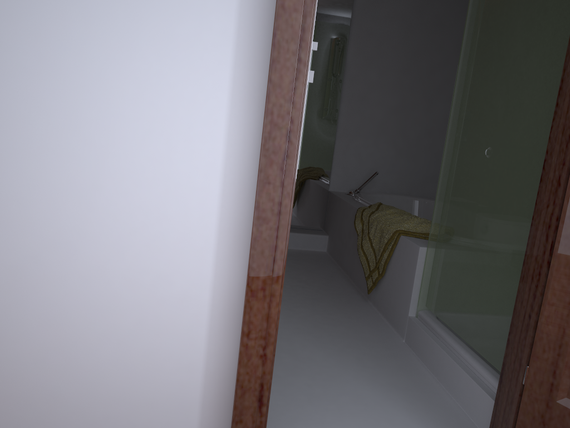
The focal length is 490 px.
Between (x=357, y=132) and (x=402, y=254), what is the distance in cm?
170

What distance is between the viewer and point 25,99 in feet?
3.44

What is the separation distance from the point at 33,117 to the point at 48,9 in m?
0.23

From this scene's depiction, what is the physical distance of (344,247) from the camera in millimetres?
3355

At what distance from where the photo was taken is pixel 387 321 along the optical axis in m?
2.49

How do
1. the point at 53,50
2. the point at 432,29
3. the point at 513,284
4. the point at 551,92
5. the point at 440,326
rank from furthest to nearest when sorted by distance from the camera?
the point at 432,29 > the point at 440,326 > the point at 513,284 > the point at 551,92 > the point at 53,50

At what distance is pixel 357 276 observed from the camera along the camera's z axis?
3020 mm

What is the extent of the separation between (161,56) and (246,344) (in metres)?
0.68

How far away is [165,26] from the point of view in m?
1.06

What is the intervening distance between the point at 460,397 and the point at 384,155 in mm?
2442

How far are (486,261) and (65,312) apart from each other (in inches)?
54.9

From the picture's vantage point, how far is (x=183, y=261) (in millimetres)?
1163

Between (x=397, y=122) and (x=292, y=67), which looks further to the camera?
(x=397, y=122)

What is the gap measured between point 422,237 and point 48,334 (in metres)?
1.74

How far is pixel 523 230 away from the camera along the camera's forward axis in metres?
1.59

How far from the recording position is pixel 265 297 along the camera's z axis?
3.79 ft

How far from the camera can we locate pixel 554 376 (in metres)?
1.24

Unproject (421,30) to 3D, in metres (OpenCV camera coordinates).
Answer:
(1.05, -1.41, 3.79)

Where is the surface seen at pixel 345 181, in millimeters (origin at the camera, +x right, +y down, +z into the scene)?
(484, -259, 3923)

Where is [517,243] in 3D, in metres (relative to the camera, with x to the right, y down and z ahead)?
(0.76, 0.10, 1.62)

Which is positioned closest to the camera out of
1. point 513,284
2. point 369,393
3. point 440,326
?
point 513,284

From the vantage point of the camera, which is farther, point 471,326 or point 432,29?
point 432,29

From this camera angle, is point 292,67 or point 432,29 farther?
point 432,29
